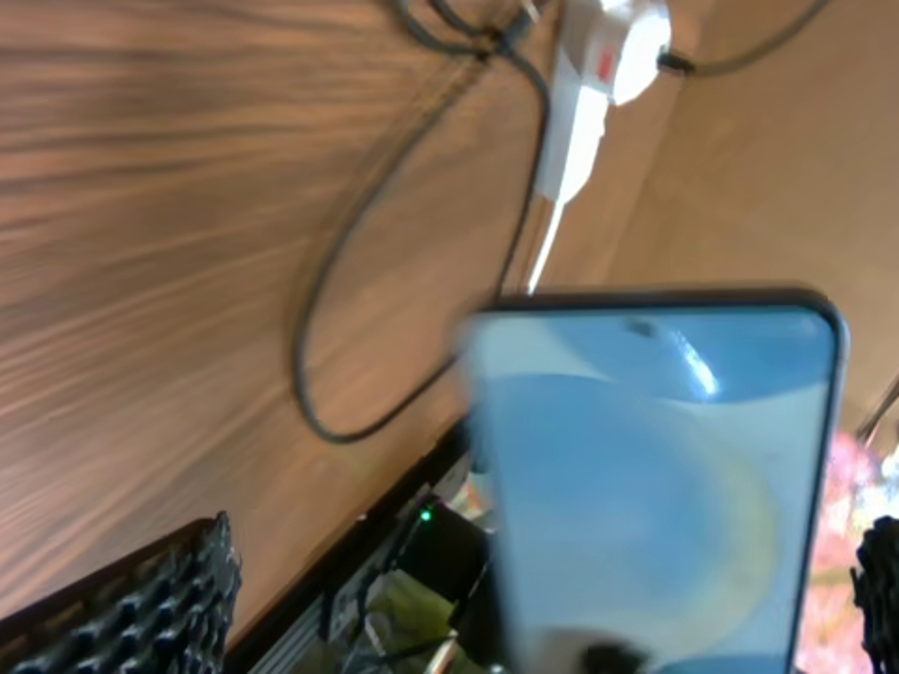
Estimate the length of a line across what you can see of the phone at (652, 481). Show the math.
Physical size ≈ 7.1 cm
Edge pixels: (491, 481), (819, 481)
Size in the image = 819 - 491 = 328 px
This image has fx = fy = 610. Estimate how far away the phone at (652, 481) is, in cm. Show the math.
Depth = focal length × physical size / size in the image = 610 × 7.1 / 328 = 13.2 cm
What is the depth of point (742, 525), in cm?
13.3
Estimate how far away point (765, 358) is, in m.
0.113
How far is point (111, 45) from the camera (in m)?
0.152
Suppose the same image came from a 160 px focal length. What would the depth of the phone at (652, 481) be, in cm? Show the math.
Depth = focal length × physical size / size in the image = 160 × 7.1 / 328 = 3.5 cm
